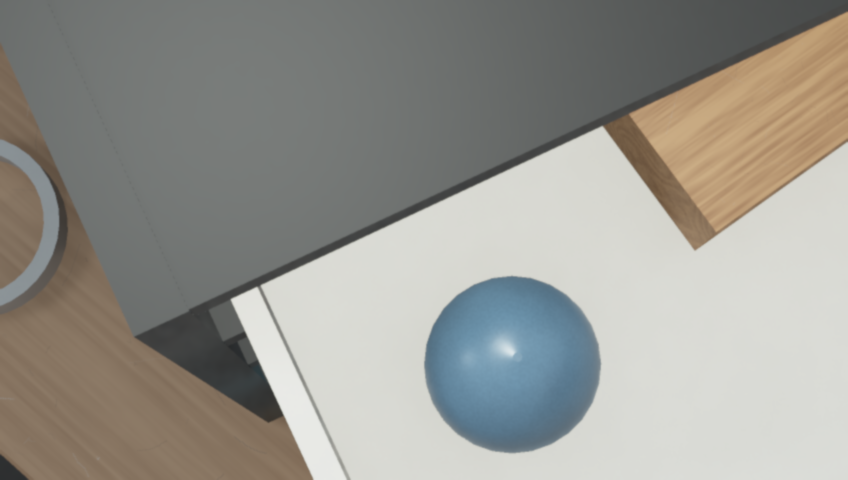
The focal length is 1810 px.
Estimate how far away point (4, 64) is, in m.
0.952
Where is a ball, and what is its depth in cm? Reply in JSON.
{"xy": [512, 364], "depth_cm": 50.4}
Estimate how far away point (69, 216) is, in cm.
94.1
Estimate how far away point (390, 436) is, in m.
0.552
